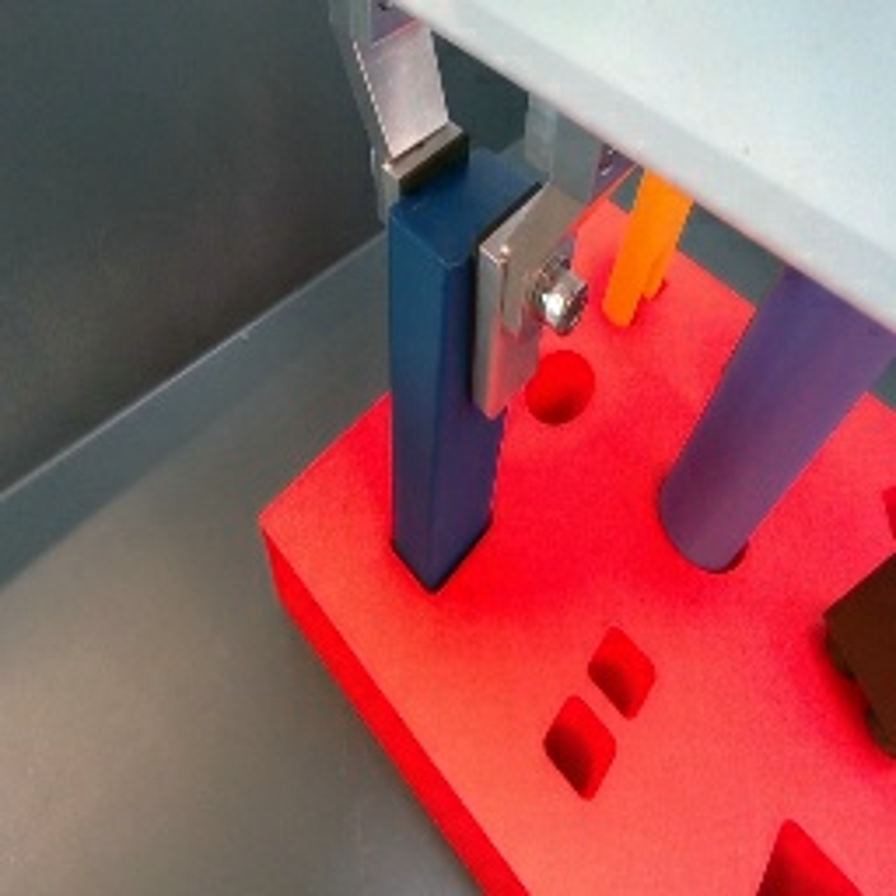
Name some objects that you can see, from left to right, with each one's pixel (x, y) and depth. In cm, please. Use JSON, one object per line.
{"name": "red foam block", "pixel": [586, 708], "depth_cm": 17.3}
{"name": "orange stick", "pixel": [659, 215], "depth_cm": 22.0}
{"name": "purple cylinder", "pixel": [806, 355], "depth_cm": 14.2}

